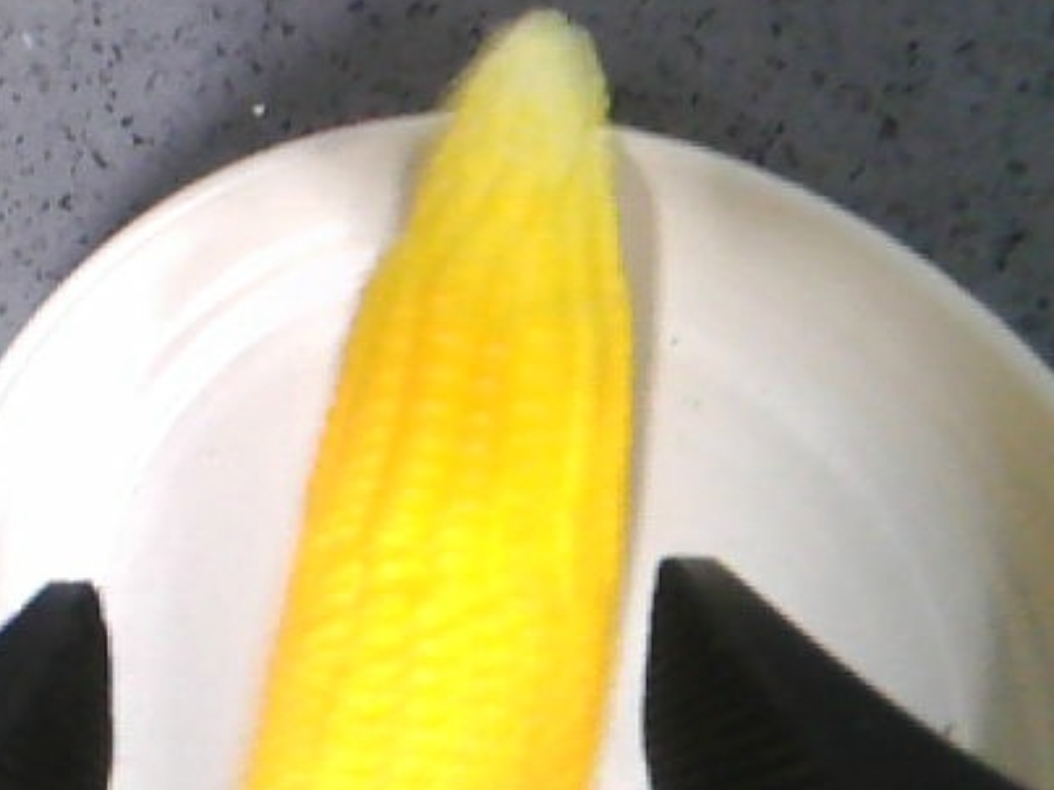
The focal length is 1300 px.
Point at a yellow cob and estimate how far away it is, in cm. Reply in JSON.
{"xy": [438, 686], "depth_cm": 14.9}
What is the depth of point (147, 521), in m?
0.20
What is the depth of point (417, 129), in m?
0.17
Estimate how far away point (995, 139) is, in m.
0.17
